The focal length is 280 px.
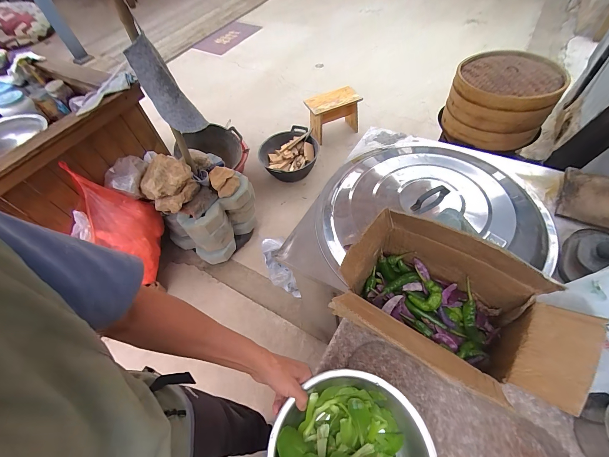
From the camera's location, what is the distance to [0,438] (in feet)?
0.547

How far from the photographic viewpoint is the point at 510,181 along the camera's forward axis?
31.89 inches

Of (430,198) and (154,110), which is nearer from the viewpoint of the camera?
(430,198)

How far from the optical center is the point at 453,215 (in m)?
0.651

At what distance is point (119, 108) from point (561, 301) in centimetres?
152.6

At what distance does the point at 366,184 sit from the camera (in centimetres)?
83.4

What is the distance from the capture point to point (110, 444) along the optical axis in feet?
0.815

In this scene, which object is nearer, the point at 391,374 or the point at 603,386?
the point at 603,386

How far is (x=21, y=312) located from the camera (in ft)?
0.647

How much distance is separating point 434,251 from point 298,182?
134.0cm

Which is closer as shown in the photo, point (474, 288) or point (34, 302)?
point (34, 302)

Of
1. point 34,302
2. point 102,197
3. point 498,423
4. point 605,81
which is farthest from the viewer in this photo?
point 605,81

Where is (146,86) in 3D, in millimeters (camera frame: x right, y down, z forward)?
(-583, -526, 1039)

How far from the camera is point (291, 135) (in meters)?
1.820

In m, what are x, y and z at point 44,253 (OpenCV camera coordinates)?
(-0.213, 0.021, 0.231)

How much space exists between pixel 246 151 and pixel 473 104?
4.262ft

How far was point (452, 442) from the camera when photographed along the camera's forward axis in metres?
0.532

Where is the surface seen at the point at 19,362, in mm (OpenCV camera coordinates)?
(-188, 88, 186)

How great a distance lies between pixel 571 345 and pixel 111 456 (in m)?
0.540

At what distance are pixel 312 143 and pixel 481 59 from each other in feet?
3.233

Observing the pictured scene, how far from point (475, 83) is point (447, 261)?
0.738 metres

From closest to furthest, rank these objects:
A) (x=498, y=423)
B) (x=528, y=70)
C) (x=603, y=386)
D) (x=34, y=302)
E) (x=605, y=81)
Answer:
(x=34, y=302)
(x=603, y=386)
(x=498, y=423)
(x=528, y=70)
(x=605, y=81)

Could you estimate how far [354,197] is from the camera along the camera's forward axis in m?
0.836
